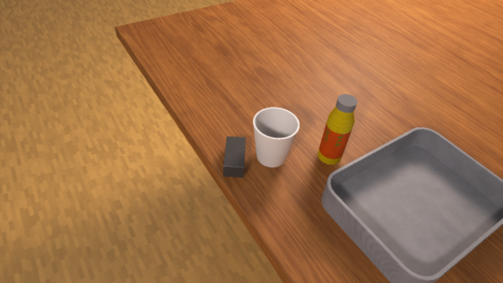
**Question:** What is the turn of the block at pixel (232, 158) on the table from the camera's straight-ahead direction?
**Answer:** 2 degrees

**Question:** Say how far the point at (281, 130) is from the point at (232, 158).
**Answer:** 0.103 meters

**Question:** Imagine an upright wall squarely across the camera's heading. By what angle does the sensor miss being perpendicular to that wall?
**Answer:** 44 degrees

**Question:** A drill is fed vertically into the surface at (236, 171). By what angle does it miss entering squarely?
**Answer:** 90 degrees

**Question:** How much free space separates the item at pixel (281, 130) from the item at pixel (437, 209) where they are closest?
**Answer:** 0.079 meters

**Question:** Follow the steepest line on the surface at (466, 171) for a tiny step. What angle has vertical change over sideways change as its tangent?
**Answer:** 90 degrees

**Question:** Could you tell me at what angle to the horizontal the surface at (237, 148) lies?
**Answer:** 0 degrees

